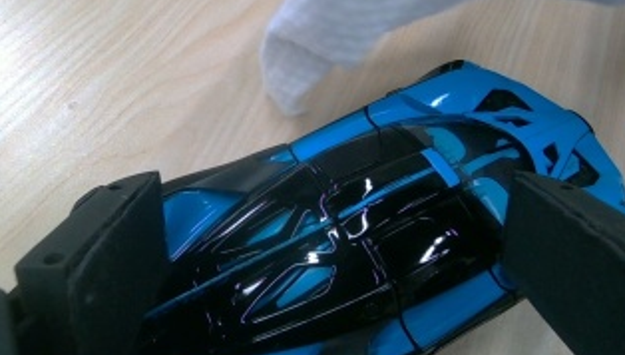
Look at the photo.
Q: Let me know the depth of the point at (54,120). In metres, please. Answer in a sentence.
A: The point at (54,120) lies at roughly 0.151 m from the camera.
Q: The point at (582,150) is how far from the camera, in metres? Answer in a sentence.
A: The point at (582,150) is at a depth of 0.126 m.
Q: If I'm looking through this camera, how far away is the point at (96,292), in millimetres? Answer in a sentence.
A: The distance between the lens and the point at (96,292) is 62 mm.
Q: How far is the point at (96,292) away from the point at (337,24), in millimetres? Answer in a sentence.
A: Taking depth into account, the point at (96,292) and the point at (337,24) are 88 mm apart.
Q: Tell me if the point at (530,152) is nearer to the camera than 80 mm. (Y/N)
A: N.
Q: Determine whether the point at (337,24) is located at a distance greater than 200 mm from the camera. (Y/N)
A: N.
